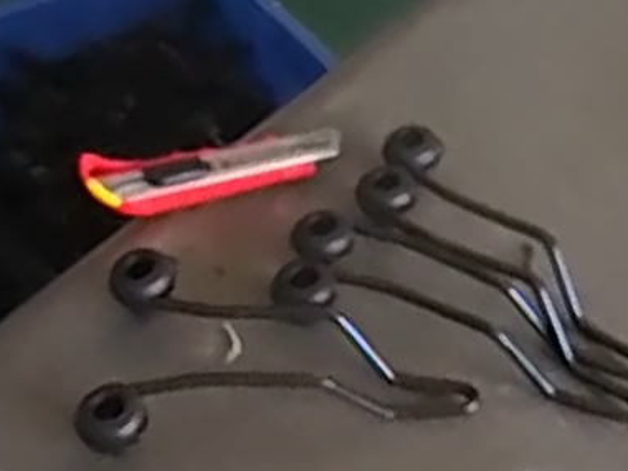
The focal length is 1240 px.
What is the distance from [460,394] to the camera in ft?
2.096

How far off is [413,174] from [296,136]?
77 millimetres

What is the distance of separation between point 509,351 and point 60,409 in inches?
9.16

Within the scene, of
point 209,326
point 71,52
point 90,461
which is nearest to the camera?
point 90,461

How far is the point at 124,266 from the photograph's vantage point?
66.3 centimetres

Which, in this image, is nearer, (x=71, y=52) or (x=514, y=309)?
(x=514, y=309)

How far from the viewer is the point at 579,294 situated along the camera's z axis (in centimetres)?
68.5

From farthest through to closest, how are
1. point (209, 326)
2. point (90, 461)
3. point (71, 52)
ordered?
point (71, 52) → point (209, 326) → point (90, 461)

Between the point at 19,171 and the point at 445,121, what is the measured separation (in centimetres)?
80.1

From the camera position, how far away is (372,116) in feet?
2.522

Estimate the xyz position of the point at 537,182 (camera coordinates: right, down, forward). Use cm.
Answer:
(13.3, -3.2, 74.0)

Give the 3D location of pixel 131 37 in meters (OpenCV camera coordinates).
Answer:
(-0.237, -0.258, 1.603)

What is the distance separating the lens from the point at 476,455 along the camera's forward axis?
0.622m

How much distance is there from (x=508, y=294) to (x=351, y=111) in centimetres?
17.8

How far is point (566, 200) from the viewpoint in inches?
29.00

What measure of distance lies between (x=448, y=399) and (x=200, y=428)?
0.419 ft

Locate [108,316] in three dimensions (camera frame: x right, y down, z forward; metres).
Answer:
(-0.110, 0.043, 0.663)

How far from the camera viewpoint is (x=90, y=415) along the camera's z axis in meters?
0.604

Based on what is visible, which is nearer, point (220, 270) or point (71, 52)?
point (220, 270)

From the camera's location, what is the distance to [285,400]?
626mm

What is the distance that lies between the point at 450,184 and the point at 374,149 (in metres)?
0.051

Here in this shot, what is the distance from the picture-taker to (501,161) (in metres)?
0.748

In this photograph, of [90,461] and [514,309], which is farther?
[514,309]
